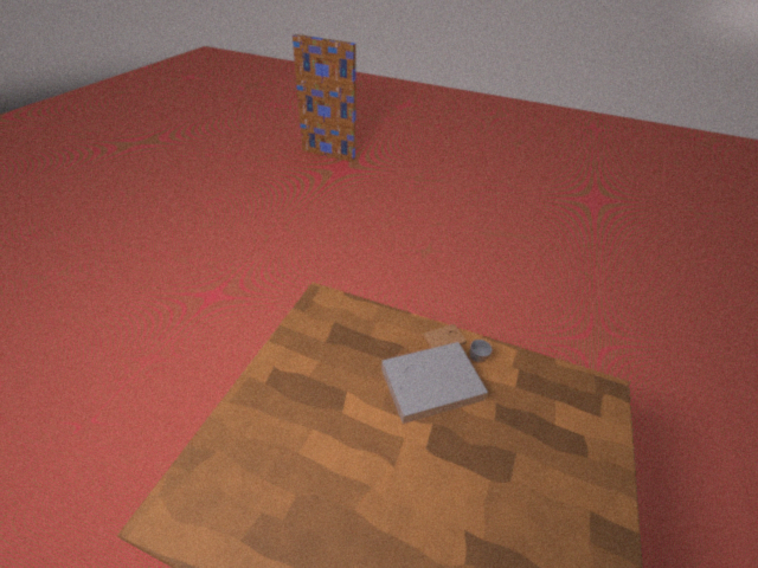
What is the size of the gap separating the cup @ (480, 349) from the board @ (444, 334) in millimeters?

About 24 mm

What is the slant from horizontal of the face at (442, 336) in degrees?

About 1 deg

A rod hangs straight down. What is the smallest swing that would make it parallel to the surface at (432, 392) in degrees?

About 90 deg

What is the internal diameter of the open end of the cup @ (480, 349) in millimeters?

About 51 mm

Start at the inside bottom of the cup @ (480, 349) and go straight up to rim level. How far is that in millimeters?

About 32 mm

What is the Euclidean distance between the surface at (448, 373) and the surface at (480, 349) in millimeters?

About 144 mm

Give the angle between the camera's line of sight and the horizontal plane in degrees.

About 43 deg

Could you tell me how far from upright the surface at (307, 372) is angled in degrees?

About 90 deg

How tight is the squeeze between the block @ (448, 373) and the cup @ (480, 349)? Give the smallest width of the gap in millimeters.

About 21 mm

